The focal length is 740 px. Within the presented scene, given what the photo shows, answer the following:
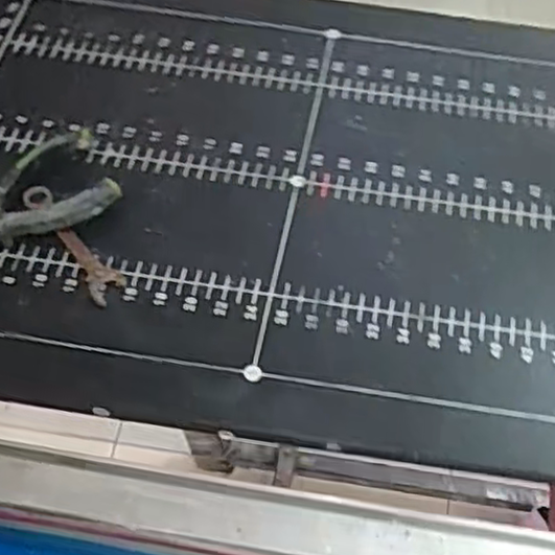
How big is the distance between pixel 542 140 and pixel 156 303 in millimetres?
316

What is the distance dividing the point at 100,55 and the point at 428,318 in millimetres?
354

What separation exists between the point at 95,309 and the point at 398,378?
20.2 centimetres

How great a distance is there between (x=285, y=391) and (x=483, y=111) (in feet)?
0.952

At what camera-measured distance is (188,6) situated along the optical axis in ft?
2.241

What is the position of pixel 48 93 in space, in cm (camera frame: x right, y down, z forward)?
(-17.6, -13.8, 63.2)

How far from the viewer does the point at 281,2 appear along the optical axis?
680 millimetres

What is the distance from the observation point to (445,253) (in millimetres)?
513

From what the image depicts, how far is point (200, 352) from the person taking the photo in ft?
1.555

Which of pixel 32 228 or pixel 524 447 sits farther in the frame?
pixel 32 228

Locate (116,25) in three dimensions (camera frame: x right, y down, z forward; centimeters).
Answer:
(-13.0, -20.3, 67.8)

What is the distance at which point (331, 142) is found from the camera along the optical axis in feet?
1.902

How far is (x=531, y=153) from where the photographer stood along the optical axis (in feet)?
1.850

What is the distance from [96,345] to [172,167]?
0.159 metres

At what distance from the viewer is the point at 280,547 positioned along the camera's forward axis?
1.223ft

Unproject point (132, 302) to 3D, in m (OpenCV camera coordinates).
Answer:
(-0.094, 0.019, 0.503)

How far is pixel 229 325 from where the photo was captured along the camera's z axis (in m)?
0.486

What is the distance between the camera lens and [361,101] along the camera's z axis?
61.3 centimetres

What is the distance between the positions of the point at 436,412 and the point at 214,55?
1.160 ft
